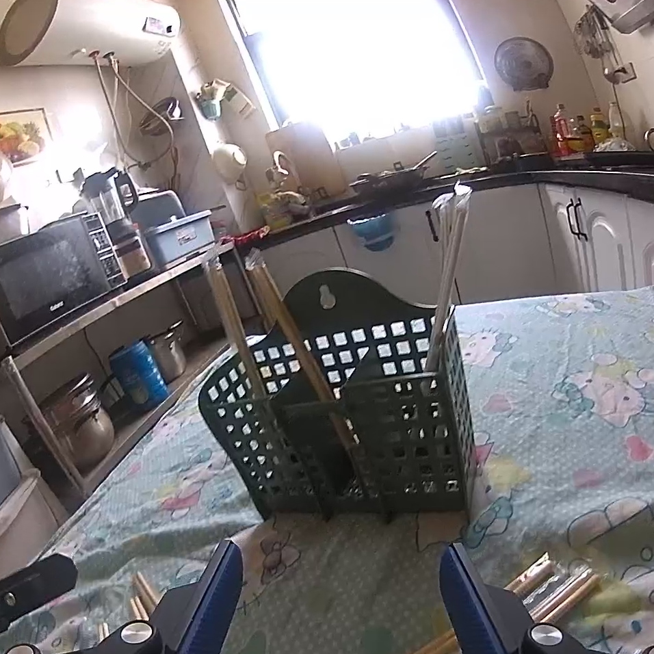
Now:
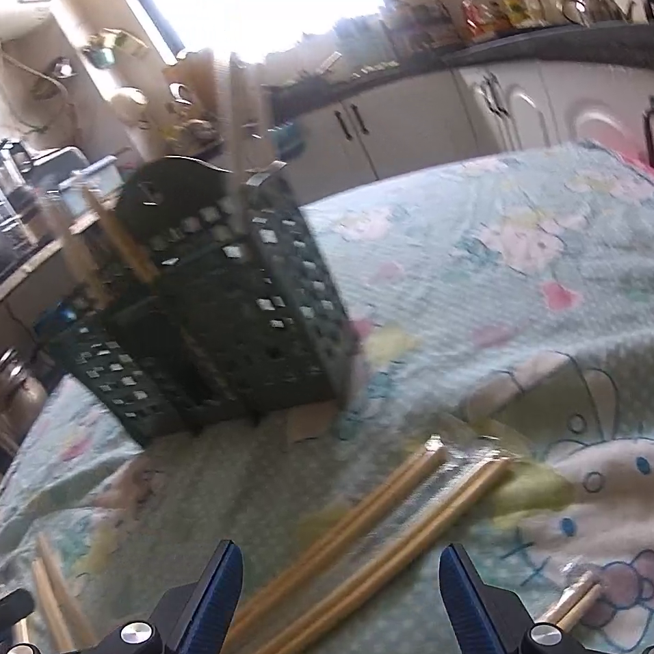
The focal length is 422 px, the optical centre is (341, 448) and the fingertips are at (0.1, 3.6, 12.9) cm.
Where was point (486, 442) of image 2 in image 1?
[583, 562]
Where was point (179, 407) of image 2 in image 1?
[320, 493]
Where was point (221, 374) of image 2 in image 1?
[372, 475]
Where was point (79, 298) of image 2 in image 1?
[232, 371]
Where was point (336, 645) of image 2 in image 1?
out of view
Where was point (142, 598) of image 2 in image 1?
out of view
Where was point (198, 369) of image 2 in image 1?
[353, 467]
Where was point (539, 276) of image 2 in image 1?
[624, 428]
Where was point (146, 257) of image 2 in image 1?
[311, 354]
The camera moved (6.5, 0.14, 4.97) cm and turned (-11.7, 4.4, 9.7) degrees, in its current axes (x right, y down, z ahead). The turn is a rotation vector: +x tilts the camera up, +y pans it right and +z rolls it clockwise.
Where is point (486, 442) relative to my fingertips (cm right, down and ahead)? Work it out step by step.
In image 1: (583, 562)
Lens distortion: too large to triangulate
Estimated depth ≈ 17.1 cm
Right of the camera ≈ 6.1 cm
Down from the camera ≈ -0.3 cm
Offset = (right, down, depth) − fingertips = (6.1, -0.3, 17.1) − (0.1, 3.6, 12.9) = (6.0, -3.9, 4.2) cm
Is that point where the fingertips would close? no
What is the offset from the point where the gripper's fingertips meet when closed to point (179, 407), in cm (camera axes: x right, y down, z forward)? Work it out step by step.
In image 1: (320, 493)
Lens distortion: too large to triangulate
Estimated depth ≈ 25.8 cm
Right of the camera ≈ -10.5 cm
Down from the camera ≈ -2.7 cm
Offset = (right, down, depth) − fingertips = (-10.5, -2.7, 25.8) − (0.1, 3.6, 12.9) = (-10.6, -6.3, 12.9) cm
Is that point where the fingertips would close? no
